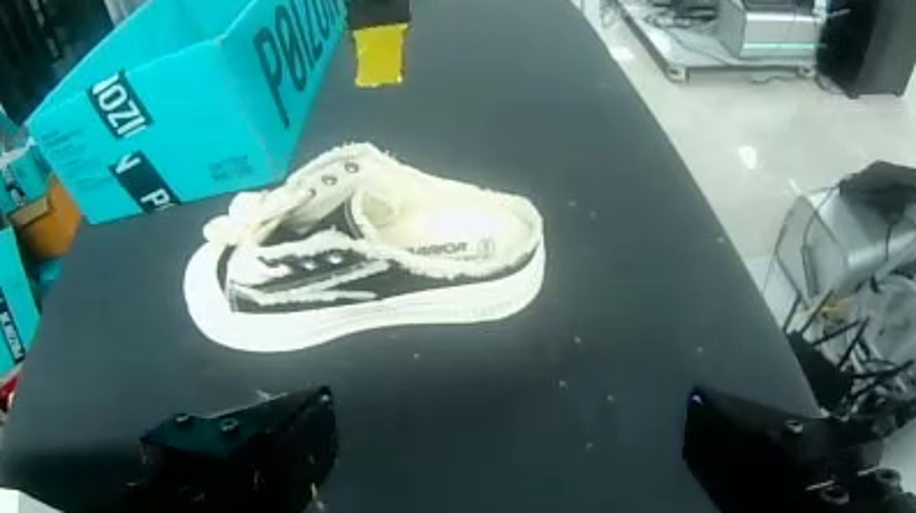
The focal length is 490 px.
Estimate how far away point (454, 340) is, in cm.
30.7
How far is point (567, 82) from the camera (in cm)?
50.9
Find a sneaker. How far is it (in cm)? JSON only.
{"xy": [403, 253], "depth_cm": 25.7}
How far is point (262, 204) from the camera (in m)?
0.290
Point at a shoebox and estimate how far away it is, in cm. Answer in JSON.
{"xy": [188, 107], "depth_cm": 34.5}
